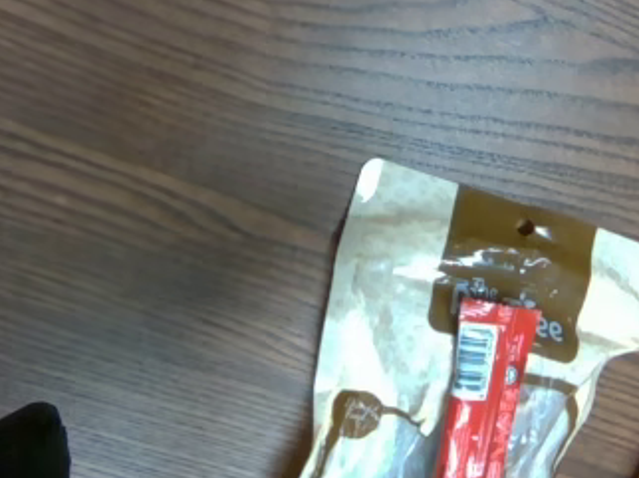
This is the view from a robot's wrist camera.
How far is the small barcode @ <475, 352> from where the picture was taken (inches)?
around 10.4 inches
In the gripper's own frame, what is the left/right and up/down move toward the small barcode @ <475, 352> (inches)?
1.3 inches right; 3.8 inches down
